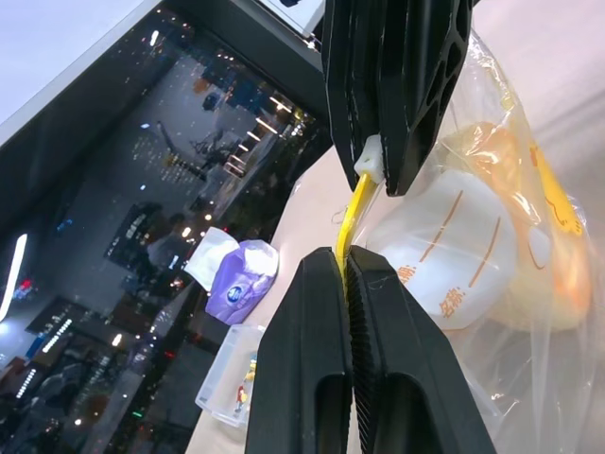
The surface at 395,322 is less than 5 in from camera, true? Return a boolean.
True
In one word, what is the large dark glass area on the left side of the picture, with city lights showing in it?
Window
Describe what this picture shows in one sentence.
Black gripper fingers hold a thin yellow strip beside a clear plastic bag of packaged items on a pale table, with a purple packet, a clear container and a window onto city lights at night in the background.
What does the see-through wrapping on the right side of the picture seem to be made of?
It seems to be made of thin, clear plastic.
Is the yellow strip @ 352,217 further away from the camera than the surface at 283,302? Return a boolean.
True
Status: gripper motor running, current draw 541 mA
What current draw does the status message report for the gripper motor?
The reported current draw is 541 mA.
